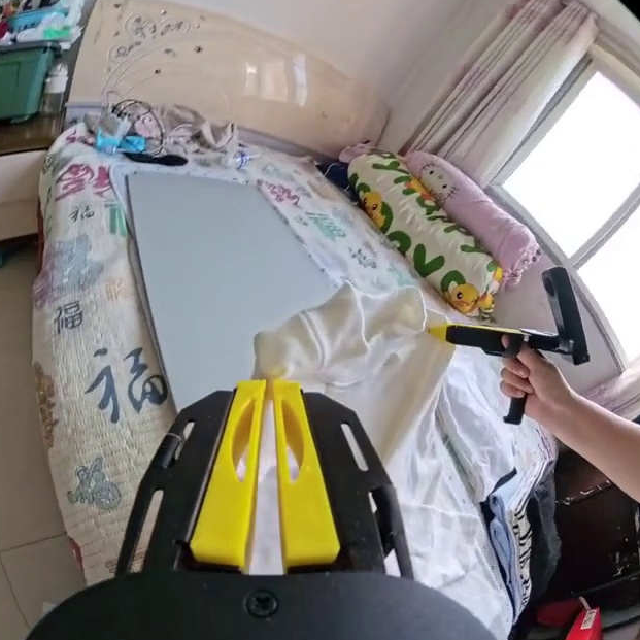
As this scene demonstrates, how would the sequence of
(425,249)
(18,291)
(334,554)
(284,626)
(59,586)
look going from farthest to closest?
(425,249) > (18,291) > (59,586) > (334,554) > (284,626)

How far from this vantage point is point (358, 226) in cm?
137.5

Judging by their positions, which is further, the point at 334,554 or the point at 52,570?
the point at 52,570

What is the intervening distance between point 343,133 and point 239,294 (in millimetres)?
1970

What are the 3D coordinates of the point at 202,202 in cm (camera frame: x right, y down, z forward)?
(-33.7, -36.9, 80.6)

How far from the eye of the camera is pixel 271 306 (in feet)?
2.140

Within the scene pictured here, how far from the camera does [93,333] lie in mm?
385

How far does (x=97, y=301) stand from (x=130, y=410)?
0.228m

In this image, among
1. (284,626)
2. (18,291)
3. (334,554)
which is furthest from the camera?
(18,291)

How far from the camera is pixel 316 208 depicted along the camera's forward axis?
4.071 feet

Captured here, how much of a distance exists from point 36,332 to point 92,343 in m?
0.115

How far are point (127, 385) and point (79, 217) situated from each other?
18.82 inches

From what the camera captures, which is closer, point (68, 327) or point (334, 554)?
point (334, 554)

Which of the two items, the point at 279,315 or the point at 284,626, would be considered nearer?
the point at 284,626

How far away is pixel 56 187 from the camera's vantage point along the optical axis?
0.556 meters

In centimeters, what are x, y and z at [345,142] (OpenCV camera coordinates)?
(23.8, -136.0, 205.7)

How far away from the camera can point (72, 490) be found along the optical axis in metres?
0.235

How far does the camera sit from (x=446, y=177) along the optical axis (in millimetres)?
1518

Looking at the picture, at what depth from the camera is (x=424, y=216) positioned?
4.808 ft

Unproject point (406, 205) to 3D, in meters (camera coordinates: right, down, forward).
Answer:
(0.467, -0.613, 1.491)

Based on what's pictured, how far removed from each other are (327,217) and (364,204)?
48.1cm

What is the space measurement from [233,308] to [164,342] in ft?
0.572

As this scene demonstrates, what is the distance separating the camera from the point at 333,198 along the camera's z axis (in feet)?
4.827
